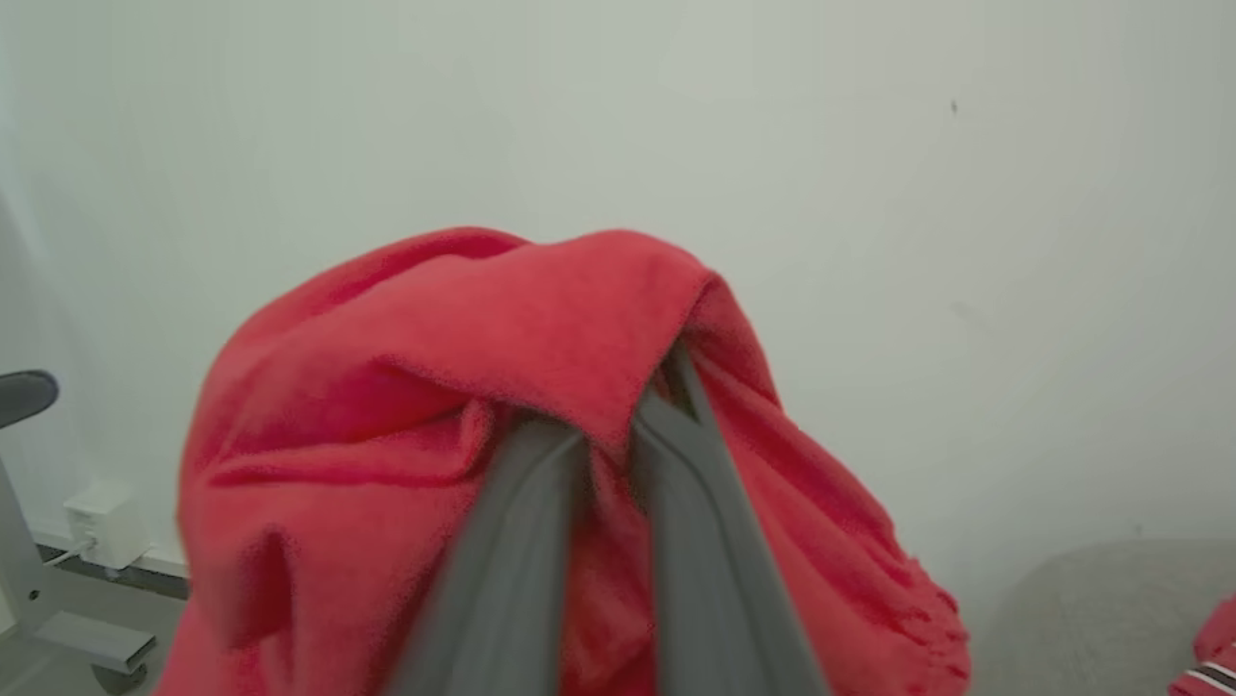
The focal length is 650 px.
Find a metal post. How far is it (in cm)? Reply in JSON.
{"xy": [3, 527], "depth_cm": 73.3}
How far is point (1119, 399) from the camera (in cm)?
48.6
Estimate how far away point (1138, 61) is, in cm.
42.1
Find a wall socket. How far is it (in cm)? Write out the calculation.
Pixel: (106, 523)
Edge pixels: (93, 483), (120, 570)
Span in the image = sqrt((120 - 93)^2 + (570 - 483)^2) = 91 px
True span ≈ 12.3 cm
Depth = focal length * true span / span in the image = 650 * 12.3 / 91 = 87.9 cm
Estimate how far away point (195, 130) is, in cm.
67.2
